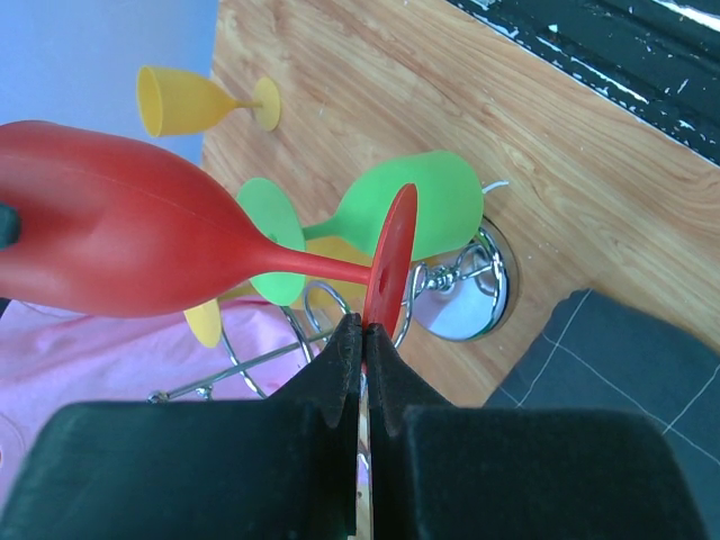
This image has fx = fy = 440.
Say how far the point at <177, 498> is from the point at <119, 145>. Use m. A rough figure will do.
0.17 meters.
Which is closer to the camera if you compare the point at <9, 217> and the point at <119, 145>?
The point at <9, 217>.
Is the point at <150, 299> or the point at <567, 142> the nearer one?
The point at <150, 299>.
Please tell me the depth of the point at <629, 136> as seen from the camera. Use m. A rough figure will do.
0.32 meters.
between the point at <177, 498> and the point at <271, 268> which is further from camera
The point at <271, 268>.
